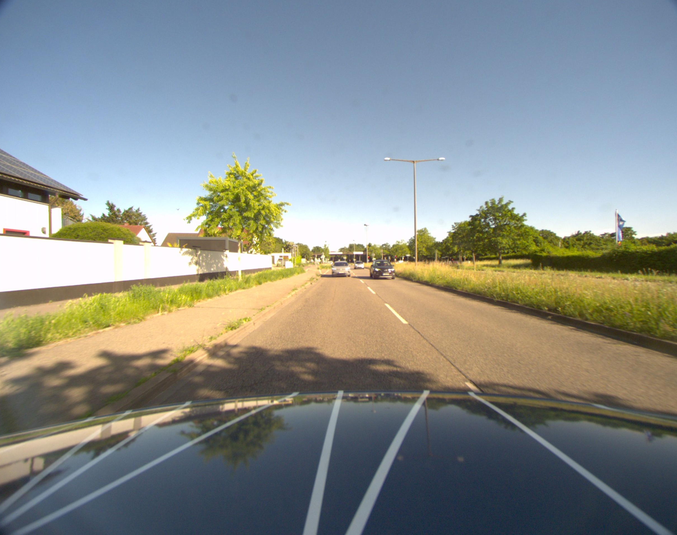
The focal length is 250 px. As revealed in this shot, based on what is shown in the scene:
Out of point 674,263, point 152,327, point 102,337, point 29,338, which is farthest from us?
point 674,263

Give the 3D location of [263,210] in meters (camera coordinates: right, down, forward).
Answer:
(-3.82, -2.90, 12.94)

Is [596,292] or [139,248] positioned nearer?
[596,292]

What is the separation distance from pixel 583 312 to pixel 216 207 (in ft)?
48.2

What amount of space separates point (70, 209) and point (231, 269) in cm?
2932

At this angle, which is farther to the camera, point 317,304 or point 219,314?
point 317,304

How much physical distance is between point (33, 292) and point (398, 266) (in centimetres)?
2806

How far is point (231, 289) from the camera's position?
11.4m

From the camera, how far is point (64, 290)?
811 centimetres

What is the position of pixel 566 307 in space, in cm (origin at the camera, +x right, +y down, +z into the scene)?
(602, 106, 665)

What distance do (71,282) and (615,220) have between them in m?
53.3

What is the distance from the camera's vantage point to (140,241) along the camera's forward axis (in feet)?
39.0

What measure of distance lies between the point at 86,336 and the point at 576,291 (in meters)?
11.9

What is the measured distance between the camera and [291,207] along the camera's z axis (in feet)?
47.4

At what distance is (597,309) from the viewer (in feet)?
19.2

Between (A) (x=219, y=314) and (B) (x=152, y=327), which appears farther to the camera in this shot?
(A) (x=219, y=314)

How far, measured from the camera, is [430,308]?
882 centimetres

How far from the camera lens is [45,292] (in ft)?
25.0

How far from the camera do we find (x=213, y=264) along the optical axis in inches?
680

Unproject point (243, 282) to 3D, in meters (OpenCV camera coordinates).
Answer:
(-4.66, 0.75, 12.44)

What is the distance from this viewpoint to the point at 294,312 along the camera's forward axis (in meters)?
8.70

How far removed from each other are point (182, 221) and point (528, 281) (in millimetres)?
14909

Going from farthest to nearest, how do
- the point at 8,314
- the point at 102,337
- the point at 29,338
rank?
1. the point at 8,314
2. the point at 102,337
3. the point at 29,338
